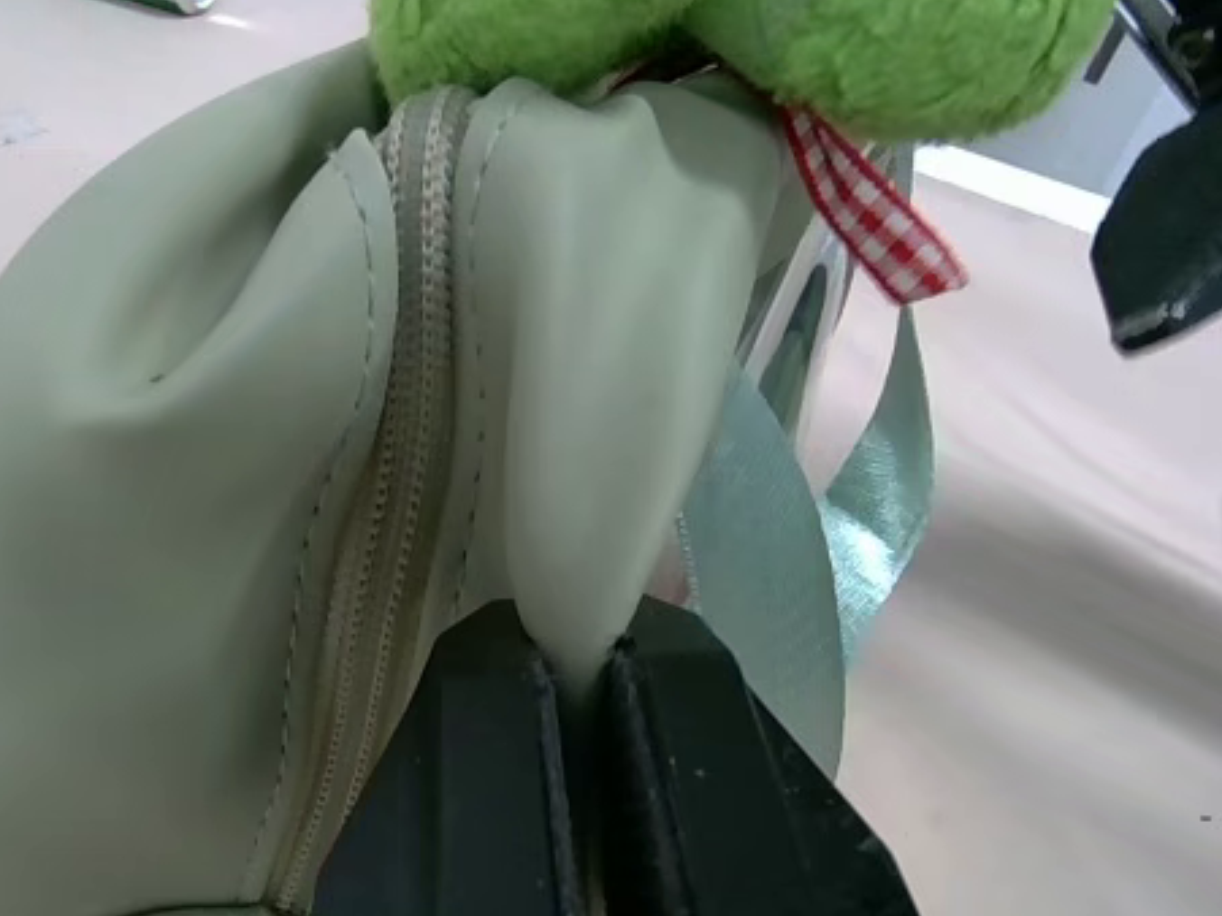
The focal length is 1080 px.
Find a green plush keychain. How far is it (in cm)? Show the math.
Pixel: (911, 31)
Opposite edges: (372, 31), (1104, 31)
Span in pixels = 1104 - 372 = 732 px
Real span: about 6.9 cm
Depth = focal length * real span / span in pixels = 1080 * 6.9 / 732 = 10.2 cm
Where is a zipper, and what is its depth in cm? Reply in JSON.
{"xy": [369, 646], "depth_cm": 10.4}
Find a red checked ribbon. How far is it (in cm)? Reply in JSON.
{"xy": [852, 199], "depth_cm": 11.0}
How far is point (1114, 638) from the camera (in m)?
0.327
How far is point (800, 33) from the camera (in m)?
0.097
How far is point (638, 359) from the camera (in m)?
0.089
